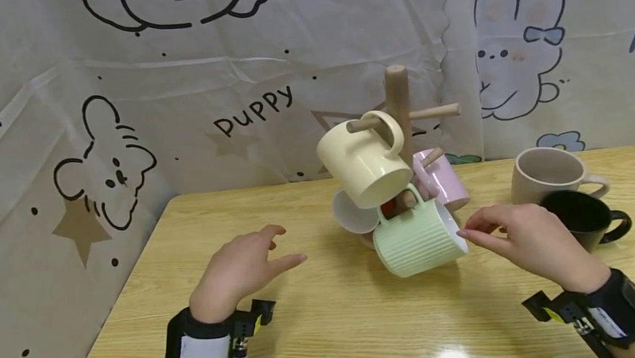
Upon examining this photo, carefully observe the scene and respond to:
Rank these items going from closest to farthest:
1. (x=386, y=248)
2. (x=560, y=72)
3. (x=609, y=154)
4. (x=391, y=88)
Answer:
(x=391, y=88) < (x=386, y=248) < (x=560, y=72) < (x=609, y=154)

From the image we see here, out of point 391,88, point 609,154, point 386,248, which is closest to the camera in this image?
point 391,88

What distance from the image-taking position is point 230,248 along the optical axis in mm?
391

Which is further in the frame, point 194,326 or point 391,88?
point 391,88

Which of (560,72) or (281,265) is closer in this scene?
(281,265)

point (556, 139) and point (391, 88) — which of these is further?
point (556, 139)

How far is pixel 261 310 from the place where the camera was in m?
0.391

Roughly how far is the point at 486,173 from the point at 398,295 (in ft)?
1.030

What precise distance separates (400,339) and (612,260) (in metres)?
0.323

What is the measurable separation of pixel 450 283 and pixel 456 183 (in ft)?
0.524

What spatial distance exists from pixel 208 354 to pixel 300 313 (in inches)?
7.54

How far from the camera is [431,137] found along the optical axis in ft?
2.064

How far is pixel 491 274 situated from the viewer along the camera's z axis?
47.9 cm

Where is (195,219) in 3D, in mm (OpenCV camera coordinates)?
(-230, 84, 698)

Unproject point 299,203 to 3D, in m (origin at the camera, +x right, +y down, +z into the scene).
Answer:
(-0.034, 0.052, 0.672)

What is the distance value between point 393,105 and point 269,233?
21.4 centimetres

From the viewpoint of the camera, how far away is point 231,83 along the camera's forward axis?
0.554 metres

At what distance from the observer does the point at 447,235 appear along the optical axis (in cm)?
41.5

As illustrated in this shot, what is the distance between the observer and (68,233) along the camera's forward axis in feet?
1.685

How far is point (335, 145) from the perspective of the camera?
414 mm

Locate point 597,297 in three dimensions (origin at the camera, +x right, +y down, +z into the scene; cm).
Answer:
(23.8, 11.2, 28.7)

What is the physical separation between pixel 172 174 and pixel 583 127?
0.769 metres

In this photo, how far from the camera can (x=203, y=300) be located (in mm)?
340
